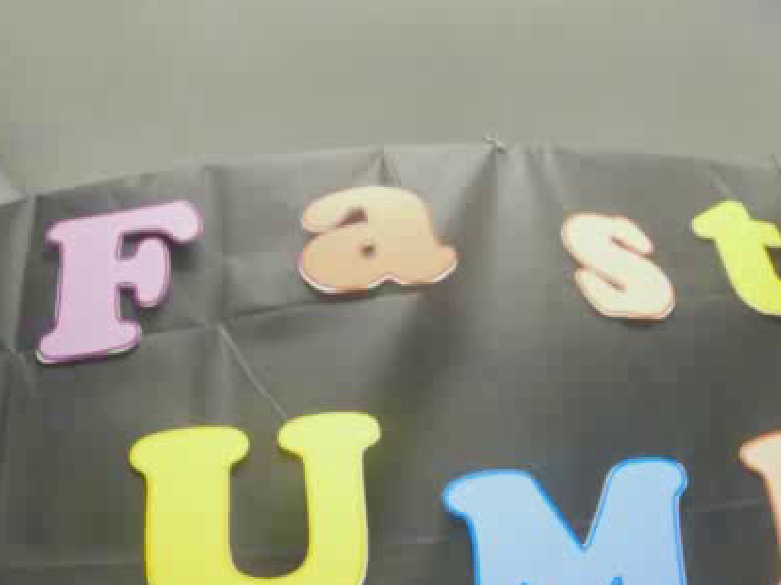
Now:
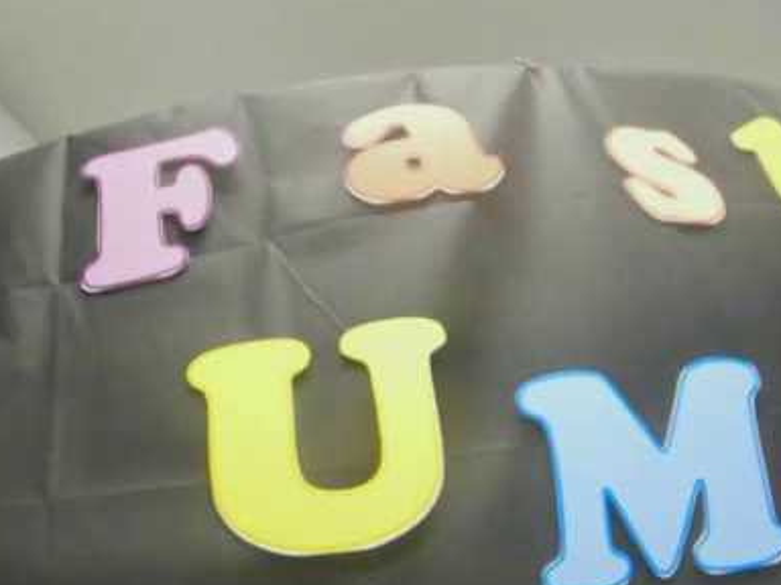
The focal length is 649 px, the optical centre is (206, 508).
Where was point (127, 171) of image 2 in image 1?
[90, 240]
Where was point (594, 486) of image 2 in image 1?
[513, 582]
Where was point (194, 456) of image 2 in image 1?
[132, 535]
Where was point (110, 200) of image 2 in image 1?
[71, 269]
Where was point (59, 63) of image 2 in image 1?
[42, 108]
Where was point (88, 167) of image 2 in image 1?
[53, 231]
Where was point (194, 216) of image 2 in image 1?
[150, 292]
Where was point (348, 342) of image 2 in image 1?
[286, 433]
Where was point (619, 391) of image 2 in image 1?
[545, 490]
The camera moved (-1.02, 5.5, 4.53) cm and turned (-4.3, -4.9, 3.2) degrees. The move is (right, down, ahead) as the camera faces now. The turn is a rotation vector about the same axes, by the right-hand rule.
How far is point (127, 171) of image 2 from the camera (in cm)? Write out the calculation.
Same point in image 1: (90, 240)
Lens distortion: too large to triangulate
Estimated depth ≈ 104.8 cm
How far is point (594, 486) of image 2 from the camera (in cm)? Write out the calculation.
Same point in image 1: (513, 582)
Lens distortion: too large to triangulate
Estimated depth ≈ 70.6 cm
